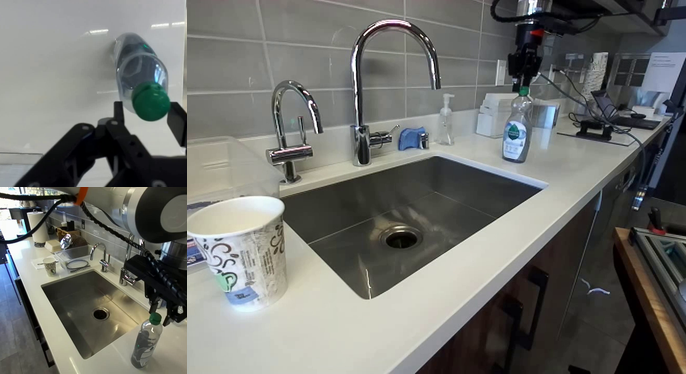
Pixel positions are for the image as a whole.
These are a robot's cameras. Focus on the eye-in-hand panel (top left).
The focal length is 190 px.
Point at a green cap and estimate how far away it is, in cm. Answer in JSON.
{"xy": [151, 103], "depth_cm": 15.0}
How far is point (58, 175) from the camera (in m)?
0.082
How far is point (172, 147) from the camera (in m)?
0.438
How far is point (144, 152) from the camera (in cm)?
9.0
